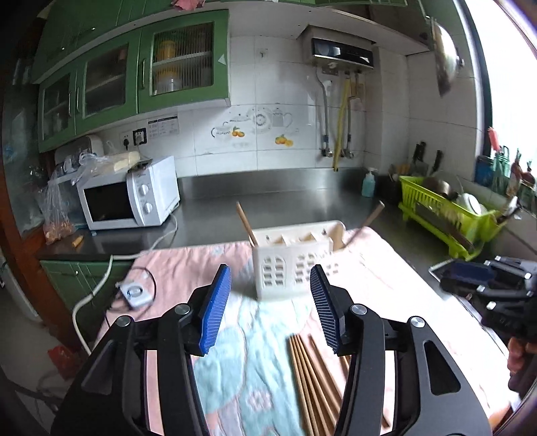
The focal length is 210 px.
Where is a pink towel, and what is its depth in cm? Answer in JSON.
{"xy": [188, 268], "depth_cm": 51.5}
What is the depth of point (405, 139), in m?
0.977
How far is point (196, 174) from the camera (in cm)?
105.6
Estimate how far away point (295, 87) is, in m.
0.943
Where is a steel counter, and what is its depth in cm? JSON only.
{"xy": [269, 198], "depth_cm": 105.1}
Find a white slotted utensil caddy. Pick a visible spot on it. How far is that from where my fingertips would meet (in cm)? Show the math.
Where the fingertips would meet: at (270, 270), depth: about 13.1 cm
White slotted utensil caddy: at (292, 268), depth: about 38.5 cm
Ahead = object depth - fingertip depth = 38.5 - 13.1 = 25.4 cm
Right of the fingertips: about 4.2 cm
Down from the fingertips: about 6.4 cm
Total distance = sqrt(ahead^2 + right^2 + down^2) = sqrt(25.4^2 + 4.2^2 + 6.4^2) = 26.5 cm
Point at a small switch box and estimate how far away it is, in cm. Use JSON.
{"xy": [133, 293], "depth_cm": 38.0}
